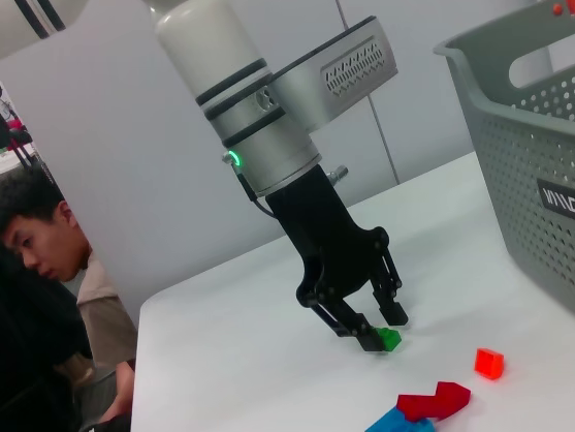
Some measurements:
### Is the small red block at column 489, row 362 nearer the camera than the small green block at column 390, row 338, or is it the reverse?
small red block

### Not the length, the width: how wide is the small red block at column 489, row 362? I need it in inches. Digits only.
0.7

